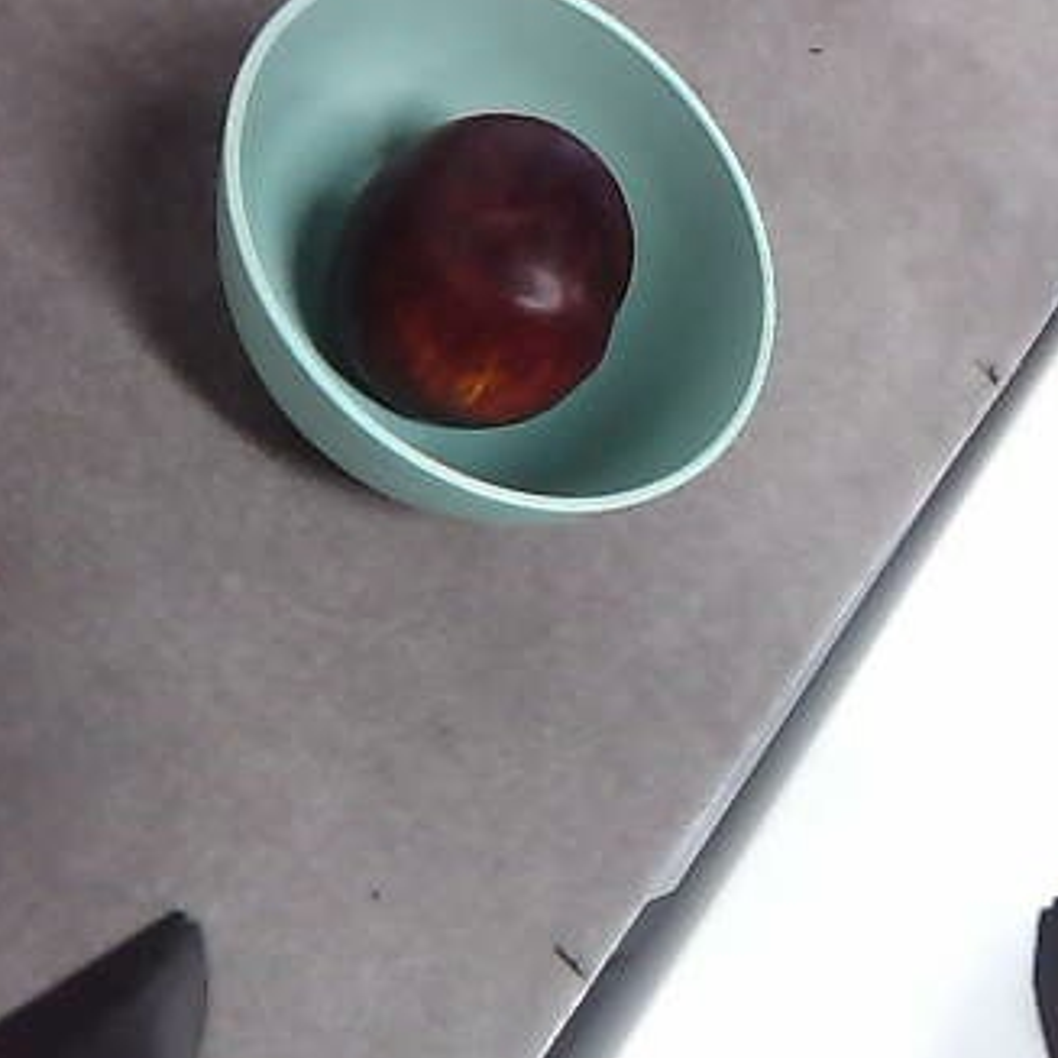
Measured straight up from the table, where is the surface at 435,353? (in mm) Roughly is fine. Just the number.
35
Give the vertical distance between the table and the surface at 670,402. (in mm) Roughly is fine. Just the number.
35
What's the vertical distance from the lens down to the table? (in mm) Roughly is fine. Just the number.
289
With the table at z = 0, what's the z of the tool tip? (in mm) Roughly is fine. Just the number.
178
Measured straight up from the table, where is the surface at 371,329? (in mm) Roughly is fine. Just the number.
25
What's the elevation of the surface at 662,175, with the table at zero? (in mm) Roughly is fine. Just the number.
38
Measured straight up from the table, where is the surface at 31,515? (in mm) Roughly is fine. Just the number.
0
